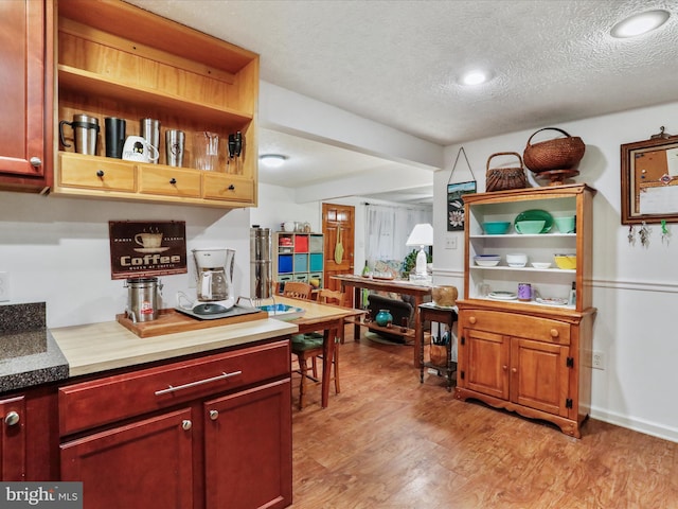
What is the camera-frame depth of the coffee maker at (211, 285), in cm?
190.1
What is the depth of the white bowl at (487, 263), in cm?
303.5
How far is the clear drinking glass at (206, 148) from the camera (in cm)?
190.7
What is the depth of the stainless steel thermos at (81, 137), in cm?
152.7
